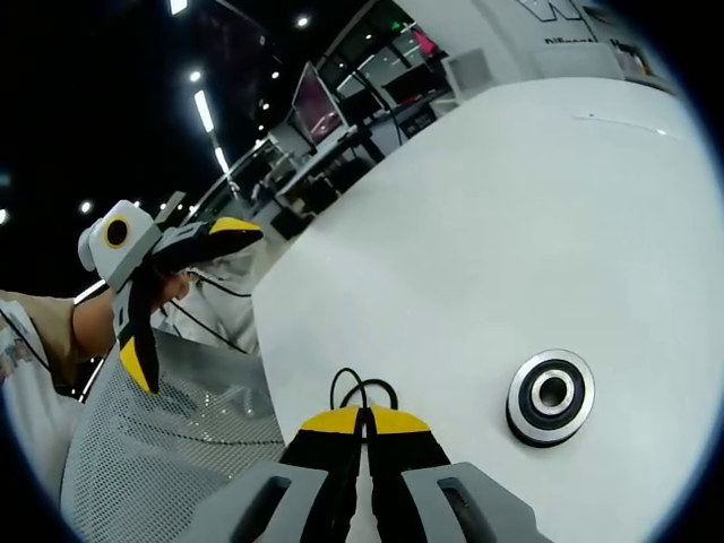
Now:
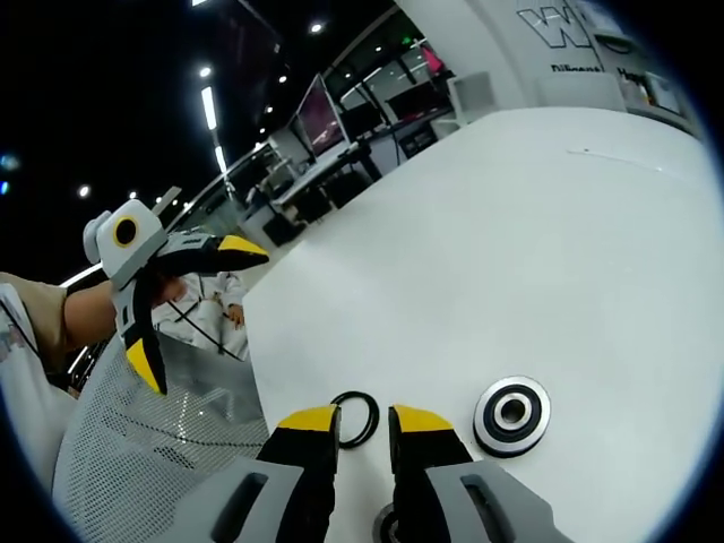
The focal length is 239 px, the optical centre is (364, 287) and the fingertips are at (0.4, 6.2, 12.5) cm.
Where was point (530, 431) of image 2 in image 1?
[574, 415]
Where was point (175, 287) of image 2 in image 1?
[176, 285]
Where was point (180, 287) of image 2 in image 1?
[181, 284]
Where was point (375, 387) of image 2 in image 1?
[392, 373]
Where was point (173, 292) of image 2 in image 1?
[175, 290]
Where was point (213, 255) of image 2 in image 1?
[205, 240]
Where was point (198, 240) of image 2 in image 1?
[191, 229]
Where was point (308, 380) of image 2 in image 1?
[320, 370]
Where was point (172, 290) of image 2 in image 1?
[173, 287]
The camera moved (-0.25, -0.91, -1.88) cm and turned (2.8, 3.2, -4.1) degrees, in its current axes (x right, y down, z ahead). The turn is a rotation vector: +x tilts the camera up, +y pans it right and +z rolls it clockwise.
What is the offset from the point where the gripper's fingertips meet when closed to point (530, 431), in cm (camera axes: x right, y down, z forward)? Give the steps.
Same point in image 1: (574, 415)
Lens distortion: too large to triangulate
Depth by eye ≈ 7.8 cm
Right of the camera ≈ 8.0 cm
Down from the camera ≈ 7.0 cm
Offset = (right, down, depth) − fingertips = (8.0, 7.0, 7.8) − (0.4, 6.2, 12.5) = (7.6, 0.8, -4.7) cm
Would the fingertips close on that exact spot? no
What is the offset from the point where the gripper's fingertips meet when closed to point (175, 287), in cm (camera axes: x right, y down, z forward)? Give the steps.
Same point in image 1: (176, 285)
Lens distortion: large, but it mostly cancels out here
Corrected for the turn = (176, 285) rotated by (-2.8, -3.2, 4.1) degrees = (154, 282)
Parallax in x = 154 − 175 = -21 px
Pixels from centre = 154 − 364 = -210 px
Depth = (focal length × move right − pixels from centre × move ahead) / parallax = (239 × (-0.25) − (-210) × (-1.88)) / (-21) = (-59.75 − 394.8) / (-21) = -454.55 / (-21) = 21.6 cm
Right of the camera ≈ -22.1 cm
Down from the camera ≈ 0.1 cm
Offset = (right, down, depth) − fingertips = (-22.1, 0.1, 21.6) − (0.4, 6.2, 12.5) = (-22.5, -6.1, 9.1) cm
Would the fingertips close on that exact spot? no
